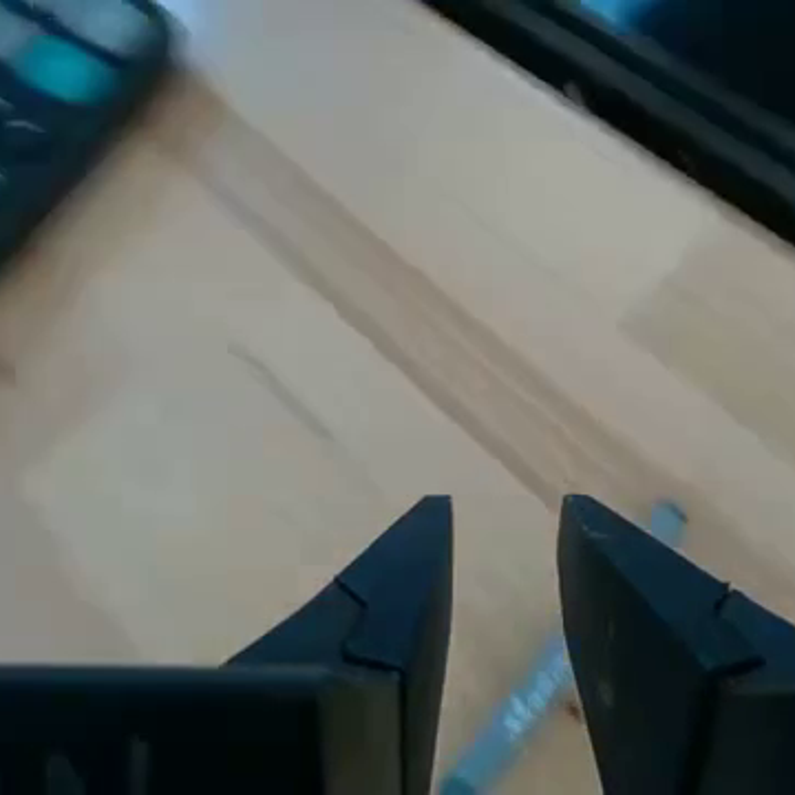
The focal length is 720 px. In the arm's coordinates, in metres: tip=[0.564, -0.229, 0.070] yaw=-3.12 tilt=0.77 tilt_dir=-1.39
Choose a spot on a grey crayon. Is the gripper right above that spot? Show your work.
Grey crayon: at (539, 690)
Where the gripper would land: (534, 597)
Error right in the image: about 0.001 m
Error up in the image: about -0.021 m
Image right, in the arm's axes = (cos(yaw), sin(yaw)) = (cos(-3.12), sin(-3.12)) = (-1.000, -0.022)
Image up, in the arm's axes = (-sin(yaw), cos(yaw)) = (0.022, -1.000)
Move = error right * image right + error up * image up = 0.001 * (-1.000, -0.022) + (-0.021) * (0.022, -1.000) = (-0.001, 0.021) m
Target = tip + move = (0.564, -0.229) + (-0.001, 0.021) = (0.563, -0.208) m
Distance to move = sqrt((-0.001)^2 + 0.021^2) = 0.021 m
Lined up (within 0.02 m)? 0.021 >= 0.02, so no
